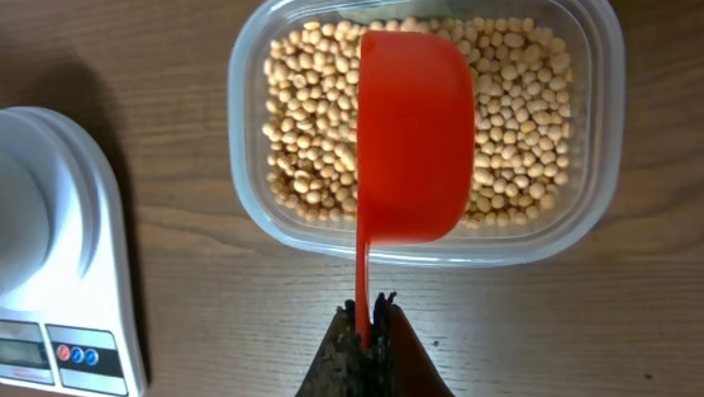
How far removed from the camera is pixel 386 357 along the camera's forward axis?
6.9cm

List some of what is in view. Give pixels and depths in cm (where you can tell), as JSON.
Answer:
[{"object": "clear tub", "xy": [595, 53]}, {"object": "red scoop", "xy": [414, 137], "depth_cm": 9.5}, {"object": "beans", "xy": [304, 131], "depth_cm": 20.0}]

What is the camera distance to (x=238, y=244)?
281 millimetres

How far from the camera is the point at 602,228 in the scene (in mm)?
214

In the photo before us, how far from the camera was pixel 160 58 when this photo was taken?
0.920ft

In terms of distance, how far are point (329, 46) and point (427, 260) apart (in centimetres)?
10.7

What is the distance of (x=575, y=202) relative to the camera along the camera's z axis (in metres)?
0.16

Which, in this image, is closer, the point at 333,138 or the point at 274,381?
the point at 333,138

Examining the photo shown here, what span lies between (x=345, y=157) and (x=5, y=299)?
0.28 metres

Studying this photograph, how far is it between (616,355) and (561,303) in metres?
0.04

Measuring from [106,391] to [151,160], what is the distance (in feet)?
0.59

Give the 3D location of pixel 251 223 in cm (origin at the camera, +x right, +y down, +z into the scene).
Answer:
(-6.7, 1.7, 27.6)

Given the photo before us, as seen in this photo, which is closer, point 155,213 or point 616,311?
point 616,311

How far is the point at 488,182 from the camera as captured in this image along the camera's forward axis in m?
0.18

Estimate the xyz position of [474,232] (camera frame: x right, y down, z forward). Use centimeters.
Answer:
(5.3, 1.5, 17.8)

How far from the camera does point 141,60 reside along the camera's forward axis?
285mm

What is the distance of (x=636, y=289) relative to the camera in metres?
0.21

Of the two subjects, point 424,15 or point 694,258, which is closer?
point 424,15
